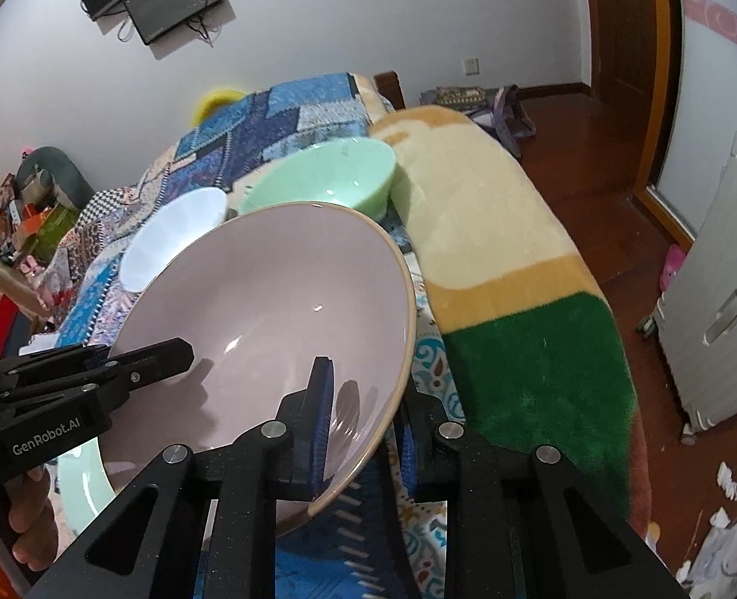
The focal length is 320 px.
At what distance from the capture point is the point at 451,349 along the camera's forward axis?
177mm

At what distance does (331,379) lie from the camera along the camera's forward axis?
0.108 m

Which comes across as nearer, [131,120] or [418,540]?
[418,540]

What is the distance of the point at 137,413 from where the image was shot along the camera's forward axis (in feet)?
0.412

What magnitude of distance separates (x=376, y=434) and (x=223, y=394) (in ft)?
0.364

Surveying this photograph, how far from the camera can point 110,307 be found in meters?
0.333

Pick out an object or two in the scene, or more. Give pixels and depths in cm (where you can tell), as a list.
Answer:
- pink plate (272, 310): 16.8 cm
- white suitcase (731, 300)

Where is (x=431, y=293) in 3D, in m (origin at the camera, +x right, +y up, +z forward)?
(0.040, 0.004, 0.202)

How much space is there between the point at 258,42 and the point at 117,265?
1258mm

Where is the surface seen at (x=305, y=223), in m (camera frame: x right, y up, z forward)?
(-0.030, 0.036, 0.149)

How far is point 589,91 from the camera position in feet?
4.503

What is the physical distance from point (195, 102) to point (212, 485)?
165.9cm

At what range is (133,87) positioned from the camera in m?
0.964

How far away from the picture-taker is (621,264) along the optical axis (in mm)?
802

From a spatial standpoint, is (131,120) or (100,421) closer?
(100,421)

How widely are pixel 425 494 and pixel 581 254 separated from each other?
1.075m

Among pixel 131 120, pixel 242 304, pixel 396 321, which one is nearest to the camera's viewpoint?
pixel 396 321

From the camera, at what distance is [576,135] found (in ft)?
3.967
